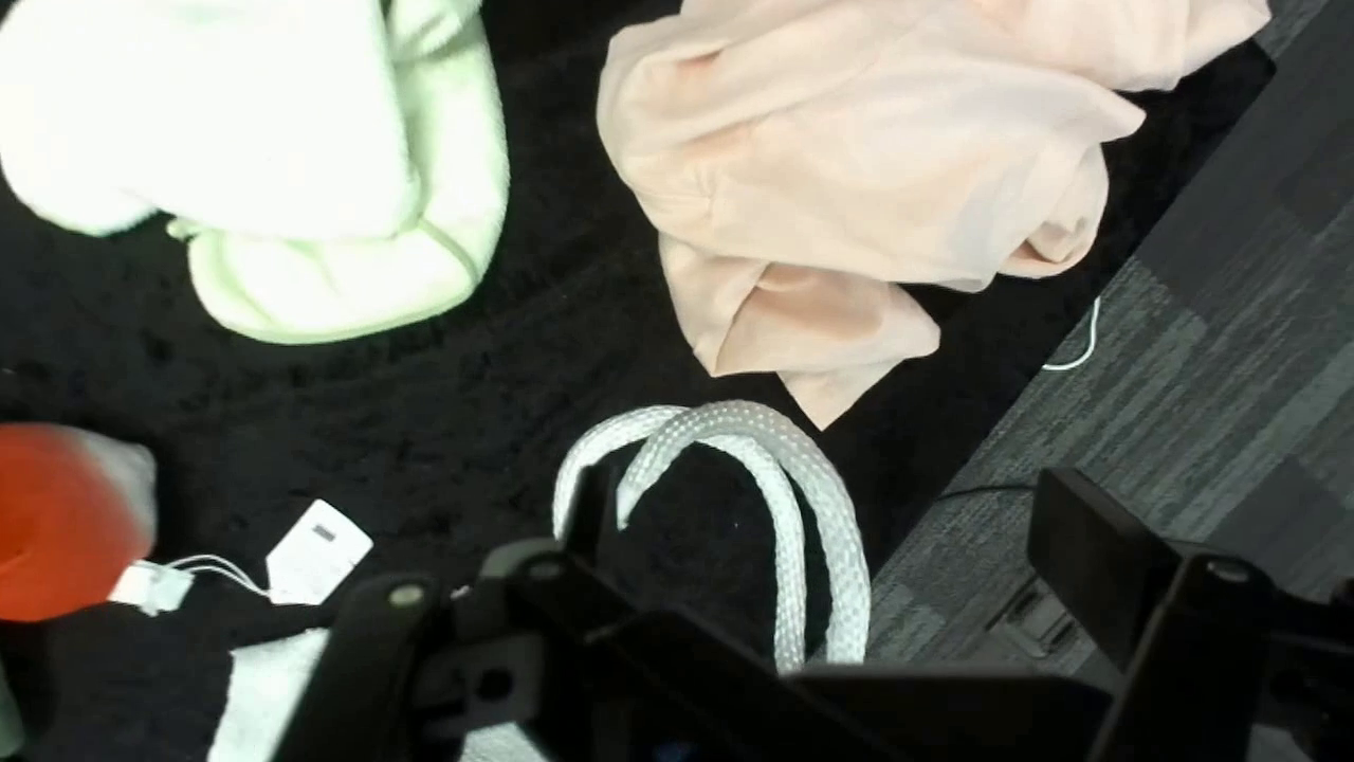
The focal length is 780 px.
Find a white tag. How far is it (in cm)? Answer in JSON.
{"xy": [322, 548], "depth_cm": 36.1}
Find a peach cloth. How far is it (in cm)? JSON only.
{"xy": [853, 141], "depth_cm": 26.4}
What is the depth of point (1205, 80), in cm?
32.5
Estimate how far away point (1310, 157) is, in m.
1.180
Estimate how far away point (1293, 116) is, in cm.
116.2
